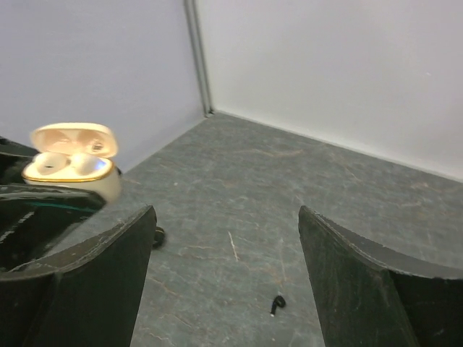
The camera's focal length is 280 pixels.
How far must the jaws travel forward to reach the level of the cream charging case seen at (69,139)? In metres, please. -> 0.049 metres from the fingertips.
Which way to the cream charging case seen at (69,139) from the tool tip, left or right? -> Left, judging by the image.
